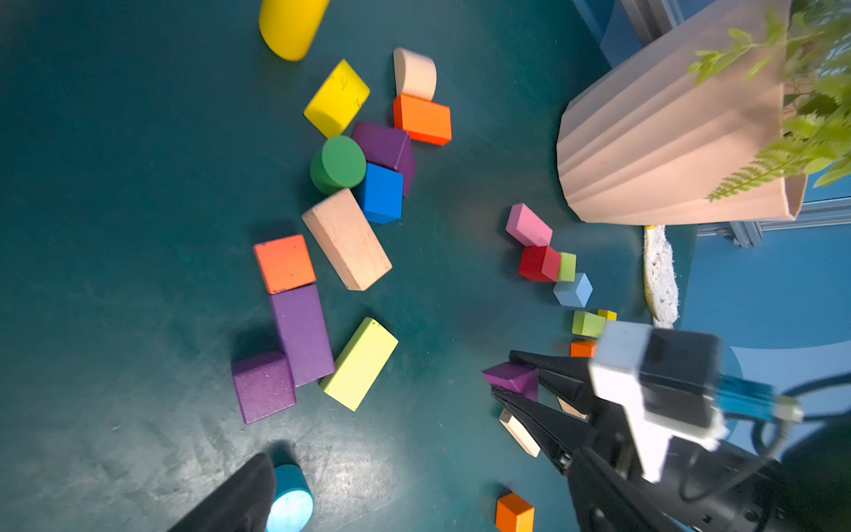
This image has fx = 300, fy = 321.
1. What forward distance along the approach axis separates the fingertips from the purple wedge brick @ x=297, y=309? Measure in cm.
Roughly 10.7 cm
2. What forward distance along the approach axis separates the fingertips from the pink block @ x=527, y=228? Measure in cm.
Roughly 25.0 cm
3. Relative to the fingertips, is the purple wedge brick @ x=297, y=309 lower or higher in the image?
Higher
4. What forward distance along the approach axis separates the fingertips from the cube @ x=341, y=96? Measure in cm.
Roughly 17.6 cm
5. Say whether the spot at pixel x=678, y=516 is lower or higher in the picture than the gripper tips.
Lower
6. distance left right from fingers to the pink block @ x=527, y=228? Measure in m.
Right 0.116 m
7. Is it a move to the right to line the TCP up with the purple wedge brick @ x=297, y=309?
No
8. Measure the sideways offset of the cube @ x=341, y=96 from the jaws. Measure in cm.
Left 5.4 cm
